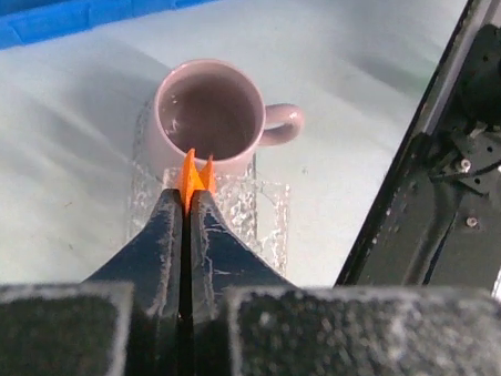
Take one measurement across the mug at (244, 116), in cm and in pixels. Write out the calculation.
True size ≈ 13.0 cm
Edges: (148, 120), (303, 115)
Size in the image = sqrt((303 - 148)^2 + (120 - 115)^2) = 155 px
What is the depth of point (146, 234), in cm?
10.3
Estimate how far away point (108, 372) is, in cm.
3.4
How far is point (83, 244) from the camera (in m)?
0.42
